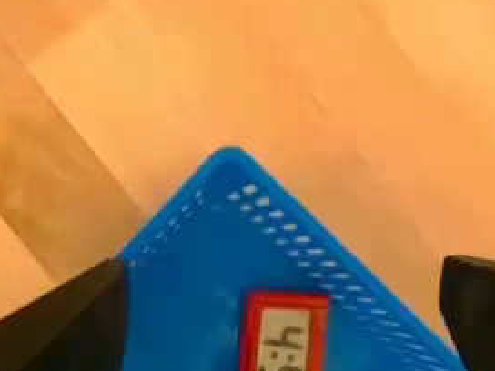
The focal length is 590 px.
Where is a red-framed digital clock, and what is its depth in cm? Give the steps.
Position in the image: (286, 315)
Edges: (241, 362), (322, 369)
Apparent size = sqrt((322 - 241)^2 + (369 - 362)^2) = 81 px
Physical size: about 3.6 cm
Depth = focal length * physical size / apparent size = 590 * 3.6 / 81 = 26.2 cm
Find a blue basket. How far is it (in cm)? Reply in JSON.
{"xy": [233, 240], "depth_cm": 26.4}
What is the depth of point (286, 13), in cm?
27.3
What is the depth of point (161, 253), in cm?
25.9
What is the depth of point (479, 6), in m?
0.29
